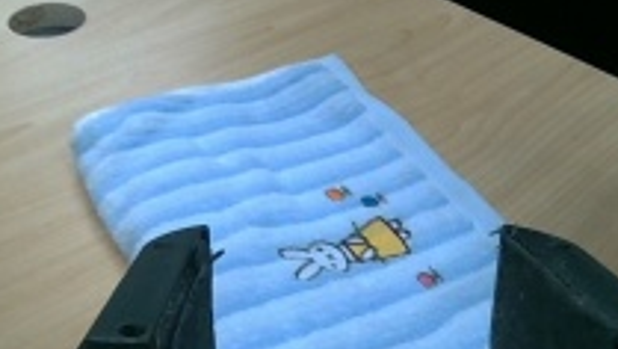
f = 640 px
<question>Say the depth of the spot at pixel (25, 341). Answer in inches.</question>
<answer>Approximately 9.3 inches</answer>
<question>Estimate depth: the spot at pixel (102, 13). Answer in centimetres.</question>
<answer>Approximately 44.3 centimetres</answer>
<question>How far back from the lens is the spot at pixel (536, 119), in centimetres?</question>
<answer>Approximately 38.0 centimetres</answer>
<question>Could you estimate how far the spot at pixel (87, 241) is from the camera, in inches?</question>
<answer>Approximately 11.0 inches</answer>
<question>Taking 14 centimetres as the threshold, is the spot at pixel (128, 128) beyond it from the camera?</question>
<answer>Yes</answer>
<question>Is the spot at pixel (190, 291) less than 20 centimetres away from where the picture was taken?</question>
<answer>Yes</answer>
